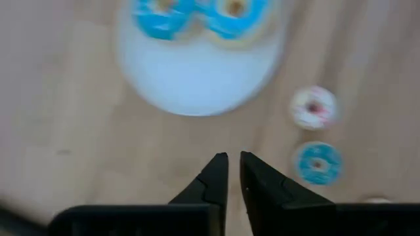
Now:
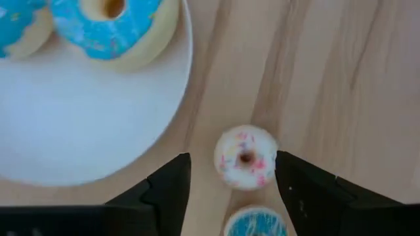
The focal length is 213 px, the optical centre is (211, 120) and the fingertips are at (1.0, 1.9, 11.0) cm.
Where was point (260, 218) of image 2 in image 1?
[322, 147]
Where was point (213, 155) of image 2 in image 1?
[289, 106]
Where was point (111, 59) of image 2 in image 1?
[235, 39]
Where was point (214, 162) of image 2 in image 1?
[289, 112]
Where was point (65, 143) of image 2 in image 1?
[195, 92]
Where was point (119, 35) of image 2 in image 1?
[243, 26]
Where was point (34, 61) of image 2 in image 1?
[184, 44]
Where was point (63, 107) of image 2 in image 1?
[197, 72]
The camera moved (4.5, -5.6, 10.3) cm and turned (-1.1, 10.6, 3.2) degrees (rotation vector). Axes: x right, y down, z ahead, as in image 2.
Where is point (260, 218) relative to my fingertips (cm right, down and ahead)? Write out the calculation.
Same point in image 1: (322, 147)
Lens distortion: small
With the camera's turn undone = (322, 147) rotated by (1.1, -10.6, -3.2) degrees = (277, 136)
Shift in y = 136 - 218 = -82 px
Pixels from centre = 136 - 120 = 16 px
Depth = (focal length * move down - pixels from centre * move ahead) / shift = (213 * (-5.6) - 16 * 10.3) / (-82) = (-1192.8 - 164.8) / (-82) = -1357.6 / (-82) = 16.6 cm
Right of the camera = (x - centre x) * depth / focal length = (260 - 211) * 16.6 / 213 = 3.8 cm
Down from the camera = (y - centre y) * depth / focal length = (218 - 120) * 16.6 / 213 = 7.6 cm
From the fingertips = (right, down, depth) - fingertips = (3.8, 7.6, 16.6) - (1.0, 1.9, 11.0) = (2.8, 5.7, 5.6) cm
Between the fingers? no
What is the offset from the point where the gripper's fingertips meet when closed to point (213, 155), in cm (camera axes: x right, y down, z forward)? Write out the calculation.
Same point in image 1: (289, 106)
Lens distortion: small
With the camera's turn undone = (289, 106) rotated by (1.1, -10.6, -3.2) degrees = (246, 100)
Shift in y = 100 - 155 = -55 px
Pixels from centre = 100 - 120 = -20 px
Depth = (focal length * move down - pixels from centre * move ahead) / shift = (213 * (-5.6) - (-20) * 10.3) / (-55) = (-1192.8 - (-206)) / (-55) = -986.8 / (-55) = 17.9 cm
Right of the camera = (x - centre x) * depth / focal length = (213 - 211) * 17.9 / 213 = 0.2 cm
Down from the camera = (y - centre y) * depth / focal length = (155 - 120) * 17.9 / 213 = 2.9 cm
From the fingertips = (right, down, depth) - fingertips = (0.2, 2.9, 17.9) - (1.0, 1.9, 11.0) = (-0.8, 1.0, 6.9) cm
Between the fingers? no
